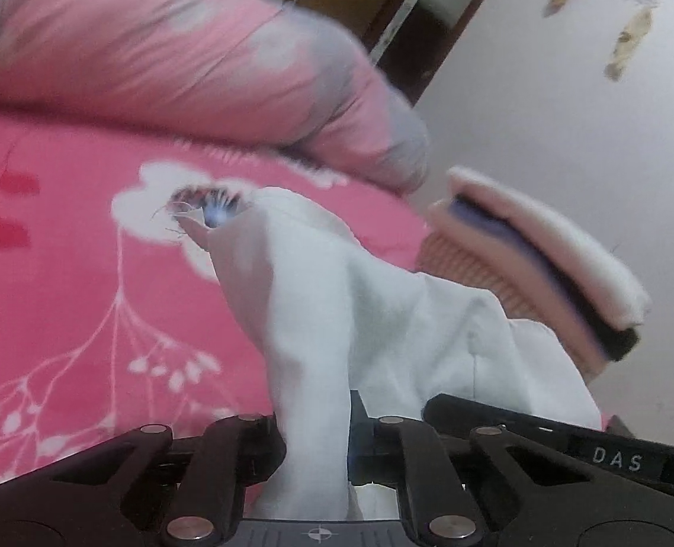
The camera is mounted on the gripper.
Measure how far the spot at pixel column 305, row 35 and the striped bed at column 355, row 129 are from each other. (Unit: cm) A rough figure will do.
striped bed not found

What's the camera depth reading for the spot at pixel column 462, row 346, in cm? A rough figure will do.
20

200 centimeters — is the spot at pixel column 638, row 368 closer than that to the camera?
yes

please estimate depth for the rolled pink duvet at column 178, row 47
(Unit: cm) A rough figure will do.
50

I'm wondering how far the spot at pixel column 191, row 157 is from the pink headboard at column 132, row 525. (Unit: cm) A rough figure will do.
pink headboard not found

